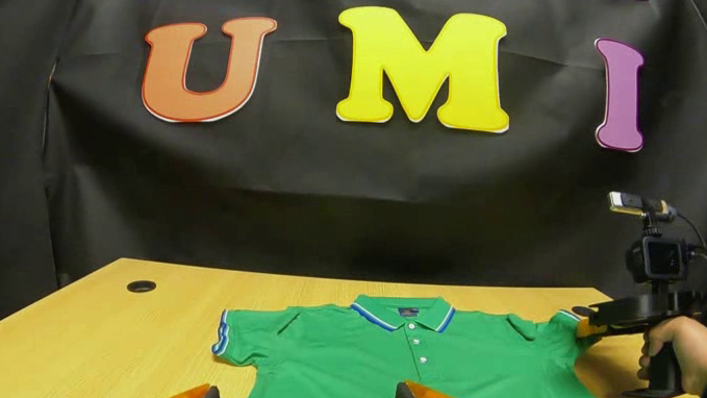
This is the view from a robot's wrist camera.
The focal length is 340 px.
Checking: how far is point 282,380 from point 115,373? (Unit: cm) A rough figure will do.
18
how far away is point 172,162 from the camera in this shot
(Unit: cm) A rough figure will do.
58
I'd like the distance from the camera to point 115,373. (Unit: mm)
233
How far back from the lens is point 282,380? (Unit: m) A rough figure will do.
0.28
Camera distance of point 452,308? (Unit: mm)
453
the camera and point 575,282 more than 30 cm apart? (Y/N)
Y
